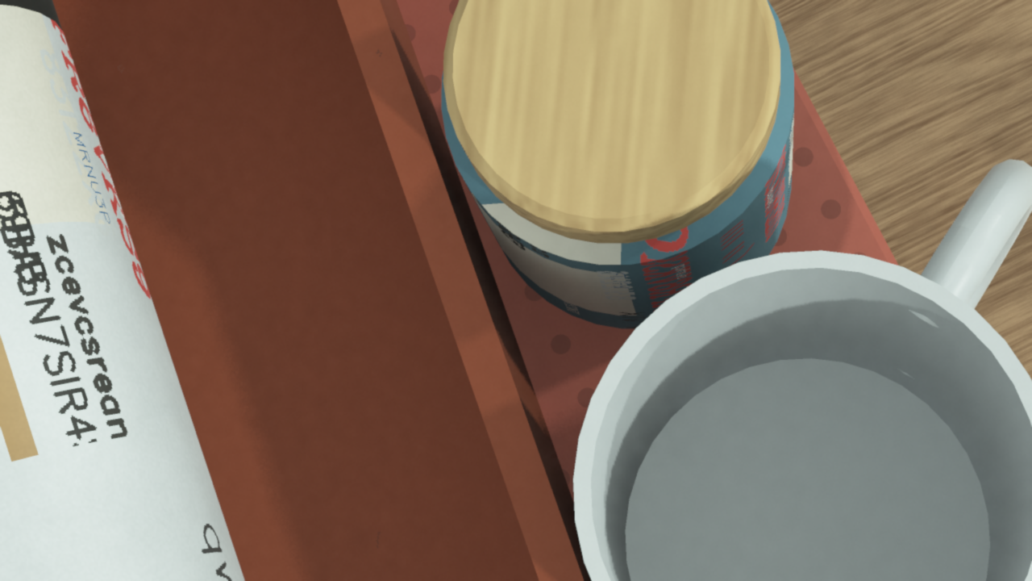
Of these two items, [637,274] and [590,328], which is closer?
[637,274]

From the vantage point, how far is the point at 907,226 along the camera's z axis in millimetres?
1173

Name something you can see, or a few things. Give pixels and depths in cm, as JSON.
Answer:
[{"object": "mug", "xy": [819, 421], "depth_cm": 54.1}]

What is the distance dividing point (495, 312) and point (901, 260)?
69.2cm

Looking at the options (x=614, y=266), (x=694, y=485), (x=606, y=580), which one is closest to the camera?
(x=606, y=580)

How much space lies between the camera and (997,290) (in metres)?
1.16

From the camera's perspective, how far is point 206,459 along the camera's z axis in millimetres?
554

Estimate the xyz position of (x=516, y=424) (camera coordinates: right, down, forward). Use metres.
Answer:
(0.000, 0.025, 0.475)

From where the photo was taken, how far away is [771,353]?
0.53 meters

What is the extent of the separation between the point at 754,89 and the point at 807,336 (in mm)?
75

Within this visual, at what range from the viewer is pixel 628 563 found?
0.54 m

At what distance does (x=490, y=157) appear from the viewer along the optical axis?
0.46m

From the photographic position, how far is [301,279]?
55.8 centimetres

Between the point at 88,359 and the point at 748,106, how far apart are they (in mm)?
124

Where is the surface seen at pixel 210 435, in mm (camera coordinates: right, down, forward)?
(-66, 31, 554)

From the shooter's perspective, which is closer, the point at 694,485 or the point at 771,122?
the point at 771,122

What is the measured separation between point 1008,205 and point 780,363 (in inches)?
3.85

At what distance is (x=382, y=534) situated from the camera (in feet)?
1.79
